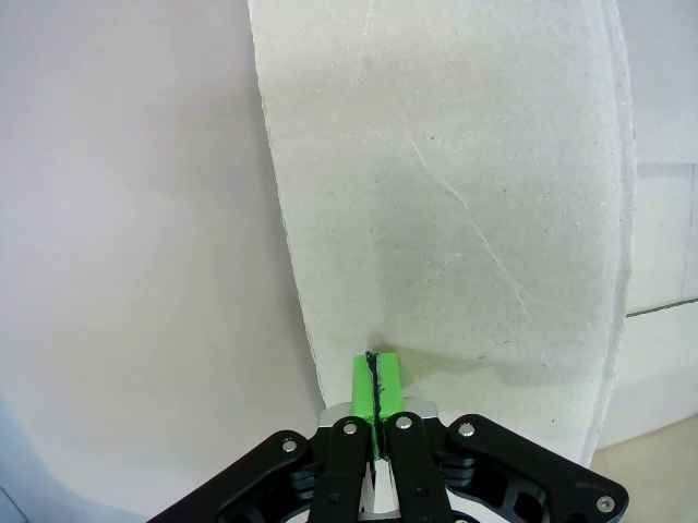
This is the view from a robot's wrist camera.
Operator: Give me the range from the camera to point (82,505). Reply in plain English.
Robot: The distance between the lens and point (82,505) is 33.1 cm.
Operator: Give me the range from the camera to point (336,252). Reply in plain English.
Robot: The distance between the lens and point (336,252) is 14.7 cm.
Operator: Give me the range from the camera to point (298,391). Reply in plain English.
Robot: The distance between the lens and point (298,391) is 23.7 cm.
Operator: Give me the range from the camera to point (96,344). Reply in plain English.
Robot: The distance between the lens and point (96,344) is 24.0 cm.
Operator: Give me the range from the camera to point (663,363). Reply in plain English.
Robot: The distance between the lens and point (663,363) is 21.5 cm.
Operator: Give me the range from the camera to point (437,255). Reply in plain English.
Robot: The distance between the lens and point (437,255) is 14.2 cm.
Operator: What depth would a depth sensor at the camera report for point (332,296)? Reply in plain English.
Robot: The image puts point (332,296) at a depth of 15.4 cm.
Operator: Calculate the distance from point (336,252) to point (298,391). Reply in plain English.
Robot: The distance separating point (336,252) and point (298,391) is roughly 12.6 cm.
